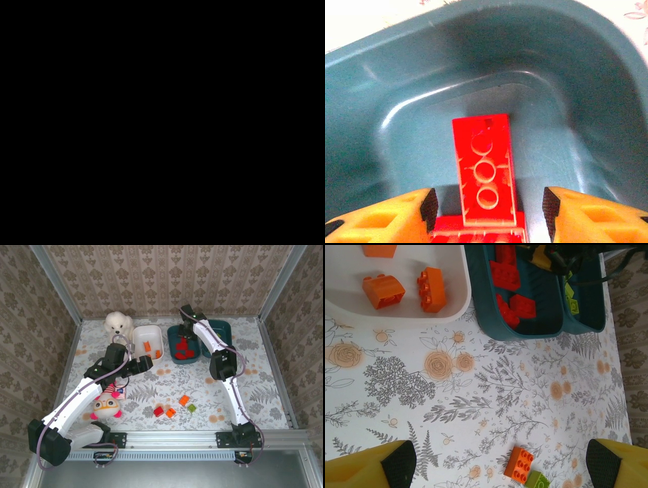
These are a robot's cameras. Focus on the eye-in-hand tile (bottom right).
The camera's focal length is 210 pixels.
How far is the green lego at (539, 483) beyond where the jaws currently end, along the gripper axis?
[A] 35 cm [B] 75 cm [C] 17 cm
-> C
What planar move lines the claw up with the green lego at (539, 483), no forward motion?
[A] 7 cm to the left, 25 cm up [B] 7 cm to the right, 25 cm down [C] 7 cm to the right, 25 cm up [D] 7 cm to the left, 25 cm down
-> B
